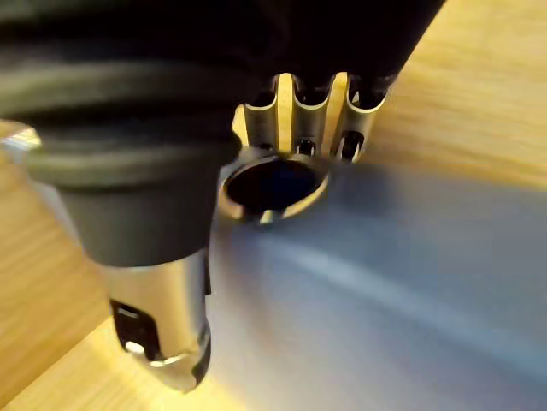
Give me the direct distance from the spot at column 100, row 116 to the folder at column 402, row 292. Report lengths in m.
Approximately 0.102 m
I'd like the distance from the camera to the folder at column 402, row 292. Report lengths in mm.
Approximately 93 mm
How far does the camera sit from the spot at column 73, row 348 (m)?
Approximately 0.321 m
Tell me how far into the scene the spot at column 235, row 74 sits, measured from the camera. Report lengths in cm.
Approximately 5.8 cm
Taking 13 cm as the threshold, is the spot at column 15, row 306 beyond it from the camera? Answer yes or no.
Yes
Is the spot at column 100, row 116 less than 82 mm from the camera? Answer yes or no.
Yes
